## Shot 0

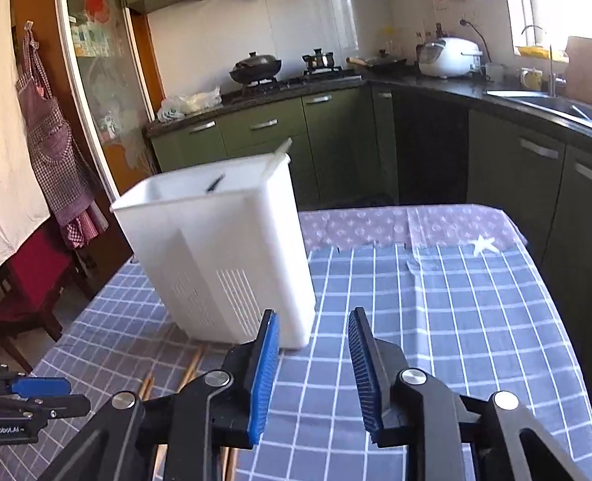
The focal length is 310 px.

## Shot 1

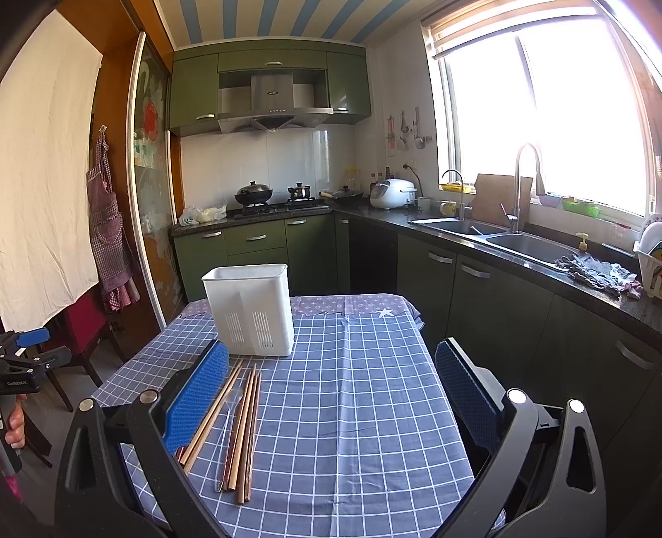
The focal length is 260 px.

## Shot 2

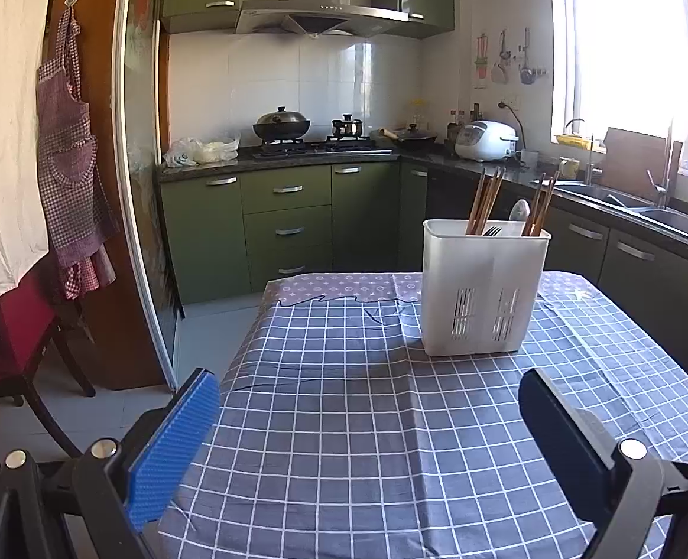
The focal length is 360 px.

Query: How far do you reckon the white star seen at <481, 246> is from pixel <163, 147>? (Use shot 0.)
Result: 169.0cm
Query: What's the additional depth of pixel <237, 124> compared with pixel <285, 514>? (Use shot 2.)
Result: 178.8cm
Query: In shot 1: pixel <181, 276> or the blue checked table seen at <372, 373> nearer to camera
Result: the blue checked table seen at <372, 373>
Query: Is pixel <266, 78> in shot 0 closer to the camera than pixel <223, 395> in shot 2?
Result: no
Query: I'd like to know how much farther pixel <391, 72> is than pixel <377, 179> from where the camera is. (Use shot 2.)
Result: 30.3cm
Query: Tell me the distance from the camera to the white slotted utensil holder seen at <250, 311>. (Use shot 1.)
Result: 40.7cm
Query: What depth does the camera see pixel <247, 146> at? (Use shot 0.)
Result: 167.6cm
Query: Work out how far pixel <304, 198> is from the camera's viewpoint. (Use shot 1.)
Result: 215.5cm
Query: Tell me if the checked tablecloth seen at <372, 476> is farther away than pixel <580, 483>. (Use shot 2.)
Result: yes
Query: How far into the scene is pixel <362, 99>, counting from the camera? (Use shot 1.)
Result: 190.2cm
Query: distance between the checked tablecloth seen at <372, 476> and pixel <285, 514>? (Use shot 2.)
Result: 8.2cm
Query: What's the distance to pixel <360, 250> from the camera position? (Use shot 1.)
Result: 165.3cm
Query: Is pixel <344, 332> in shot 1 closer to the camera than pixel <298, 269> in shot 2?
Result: yes
